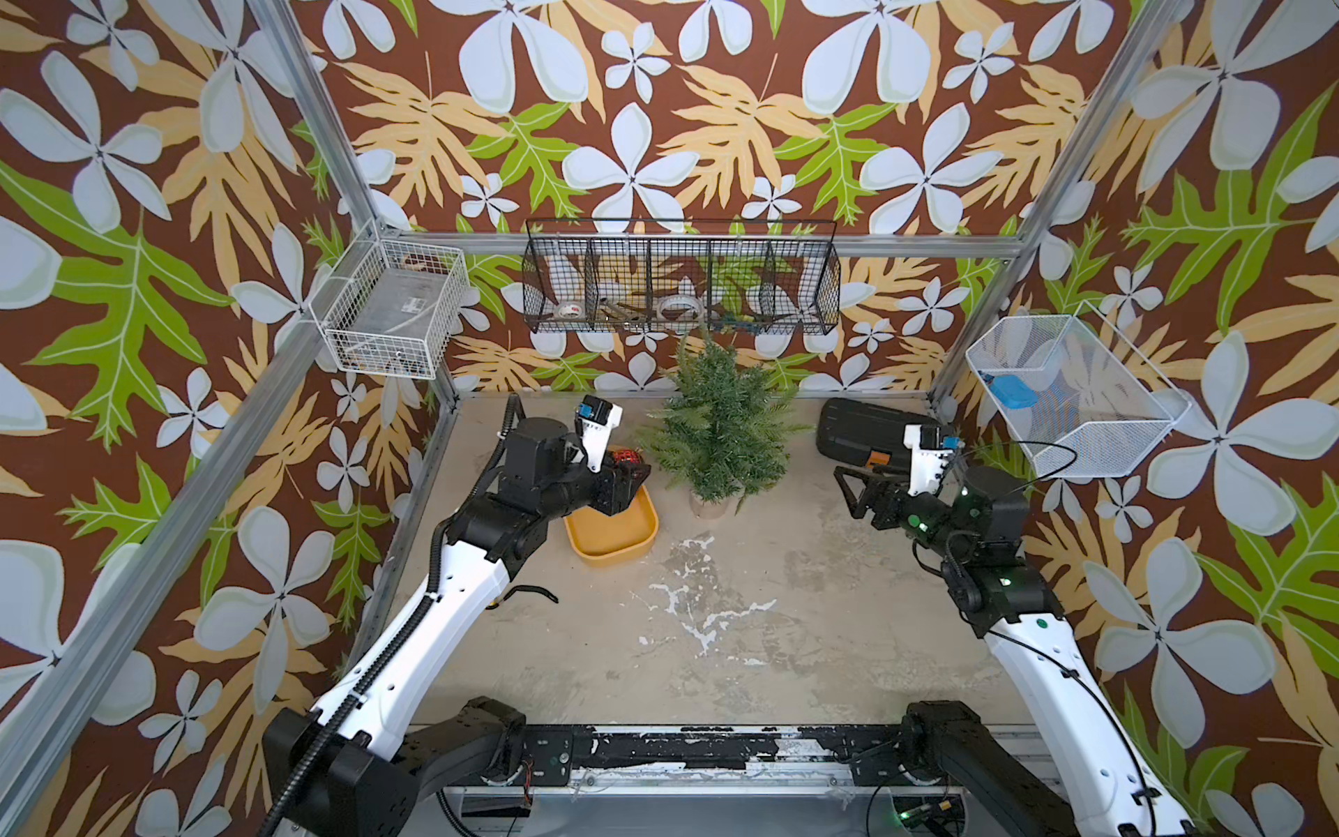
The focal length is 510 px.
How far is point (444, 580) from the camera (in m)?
0.479
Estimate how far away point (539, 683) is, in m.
0.827
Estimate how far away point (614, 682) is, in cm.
82.8
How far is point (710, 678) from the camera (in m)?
0.833
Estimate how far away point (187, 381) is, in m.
0.576
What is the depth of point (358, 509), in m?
0.908
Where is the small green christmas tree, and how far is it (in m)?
(713, 403), 0.780 m
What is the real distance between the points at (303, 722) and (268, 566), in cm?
40.4
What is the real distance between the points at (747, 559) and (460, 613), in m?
0.604
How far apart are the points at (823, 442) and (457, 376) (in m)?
0.865
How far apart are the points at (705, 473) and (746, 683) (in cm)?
35.0
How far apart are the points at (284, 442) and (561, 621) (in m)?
0.505
